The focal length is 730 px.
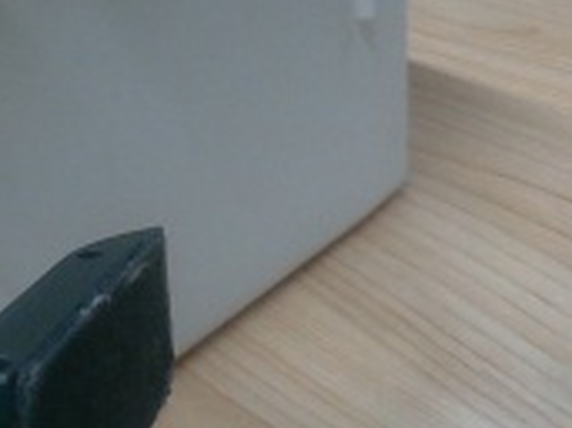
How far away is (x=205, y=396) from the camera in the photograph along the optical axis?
7.00 inches

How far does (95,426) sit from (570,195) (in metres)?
0.18

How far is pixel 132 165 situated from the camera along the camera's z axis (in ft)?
0.48

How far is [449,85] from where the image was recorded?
28.1cm

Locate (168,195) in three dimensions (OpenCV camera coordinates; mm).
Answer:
(-24, -4, 156)

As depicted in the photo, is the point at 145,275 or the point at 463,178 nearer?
the point at 145,275

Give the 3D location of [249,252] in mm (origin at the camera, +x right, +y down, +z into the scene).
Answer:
(-9, 10, 183)

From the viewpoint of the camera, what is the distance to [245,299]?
0.621 feet

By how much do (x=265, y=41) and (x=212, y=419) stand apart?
87 mm

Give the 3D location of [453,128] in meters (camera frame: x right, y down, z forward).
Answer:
(0.060, -0.031, 0.256)

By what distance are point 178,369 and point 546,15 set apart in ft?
0.78

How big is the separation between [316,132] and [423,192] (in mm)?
60

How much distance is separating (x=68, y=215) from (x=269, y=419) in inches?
2.62

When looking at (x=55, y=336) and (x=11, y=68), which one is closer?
(x=55, y=336)

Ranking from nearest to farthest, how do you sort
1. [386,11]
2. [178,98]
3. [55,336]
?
[55,336] < [178,98] < [386,11]

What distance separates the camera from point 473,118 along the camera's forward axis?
260mm

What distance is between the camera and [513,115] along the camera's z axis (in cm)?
25.8

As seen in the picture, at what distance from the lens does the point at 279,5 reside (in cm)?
15.7

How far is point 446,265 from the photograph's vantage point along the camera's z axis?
0.20 metres

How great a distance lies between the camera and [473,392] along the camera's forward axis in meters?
0.17

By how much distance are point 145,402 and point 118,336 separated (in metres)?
0.01

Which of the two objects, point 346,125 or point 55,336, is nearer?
point 55,336

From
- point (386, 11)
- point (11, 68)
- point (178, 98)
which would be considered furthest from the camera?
point (386, 11)
